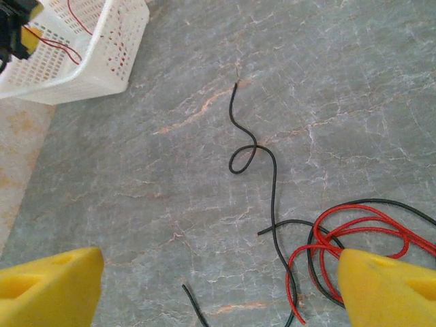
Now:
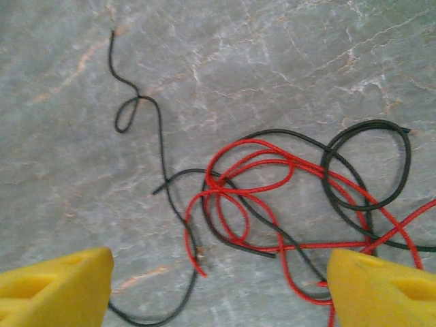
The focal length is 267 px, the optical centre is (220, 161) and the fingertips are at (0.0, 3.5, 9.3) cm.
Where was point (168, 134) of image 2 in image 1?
[279, 183]
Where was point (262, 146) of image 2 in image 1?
[373, 214]
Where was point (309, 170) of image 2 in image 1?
[423, 247]
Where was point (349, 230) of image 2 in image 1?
out of view
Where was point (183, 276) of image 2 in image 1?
[279, 316]
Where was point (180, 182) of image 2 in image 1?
[285, 229]
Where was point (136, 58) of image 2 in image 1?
[255, 110]
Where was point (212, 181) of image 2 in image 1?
[320, 236]
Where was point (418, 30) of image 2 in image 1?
out of view
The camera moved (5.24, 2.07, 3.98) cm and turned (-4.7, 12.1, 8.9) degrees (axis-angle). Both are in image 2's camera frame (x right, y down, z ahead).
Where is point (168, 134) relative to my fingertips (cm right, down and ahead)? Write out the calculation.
In image 1: (279, 183)
Lens distortion: small
Without the rotation = (279, 183) rotated by (4.7, -12.1, -8.9) degrees = (223, 156)
Parallax in x = 223 - 168 = 55 px
Pixels from centre = 223 - 220 = 3 px
Depth = (focal length · move right - pixels from centre · move ahead) / parallax = (267 · 5.24 - 3 · 3.98) / 55 = (1399.08 - 11.94) / 55 = 1387.14 / 55 = 25.2 cm
Right of the camera = (x - centre x) · depth / focal length = (168 - 220) · 25.2 / 267 = -4.9 cm
Down from the camera = (y - centre y) · depth / focal length = (134 - 161) · 25.2 / 267 = -2.5 cm
From the fingertips = (right, down, depth) - fingertips = (-4.9, -2.5, 25.2) - (0.0, 3.5, 9.3) = (-4.9, -6.0, 15.9) cm
Between the fingers? no
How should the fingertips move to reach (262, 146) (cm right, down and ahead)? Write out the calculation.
In image 1: (373, 214)
Lens distortion: small
Without the rotation = (373, 214) rotated by (4.7, -12.1, -8.9) degrees = (308, 170)
Parallax in x = 308 - 262 = 46 px
Pixels from centre = 308 - 220 = 88 px
Depth = (focal length · move right - pixels from centre · move ahead) / parallax = (267 · 5.24 - 88 · 3.98) / 46 = (1399.08 - 350.24) / 46 = 1048.84 / 46 = 22.8 cm
Right of the camera = (x - centre x) · depth / focal length = (262 - 220) · 22.8 / 267 = 3.6 cm
Down from the camera = (y - centre y) · depth / focal length = (146 - 161) · 22.8 / 267 = -1.3 cm
From the fingertips = (right, down, depth) - fingertips = (3.6, -1.3, 22.8) - (0.0, 3.5, 9.3) = (3.6, -4.8, 13.5) cm
Between the fingers? no
